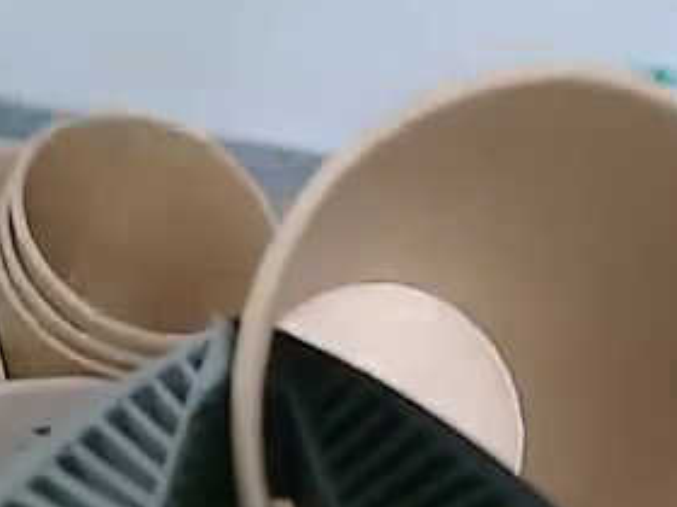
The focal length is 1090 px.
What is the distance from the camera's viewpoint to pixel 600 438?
18.5 centimetres

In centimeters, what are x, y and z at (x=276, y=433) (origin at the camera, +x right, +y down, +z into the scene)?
(-0.7, 1.9, 11.8)

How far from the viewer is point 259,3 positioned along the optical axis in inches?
20.35

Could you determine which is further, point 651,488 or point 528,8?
point 528,8

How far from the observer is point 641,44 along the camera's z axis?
1.868ft

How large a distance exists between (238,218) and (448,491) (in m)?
0.280

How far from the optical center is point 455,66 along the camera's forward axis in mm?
562

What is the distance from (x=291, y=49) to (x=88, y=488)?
45.8cm

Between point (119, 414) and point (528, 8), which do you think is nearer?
point (119, 414)

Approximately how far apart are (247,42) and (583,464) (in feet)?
1.259

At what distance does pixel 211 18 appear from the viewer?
520 mm

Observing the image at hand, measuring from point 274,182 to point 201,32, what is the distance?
0.278 ft

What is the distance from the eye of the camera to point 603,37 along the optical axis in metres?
0.561

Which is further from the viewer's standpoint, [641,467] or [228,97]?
[228,97]

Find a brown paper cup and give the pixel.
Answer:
(603, 339)

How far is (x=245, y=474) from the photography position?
11.9 centimetres

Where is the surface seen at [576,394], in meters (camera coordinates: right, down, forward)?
(0.041, 0.024, 0.189)

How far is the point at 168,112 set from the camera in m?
0.555
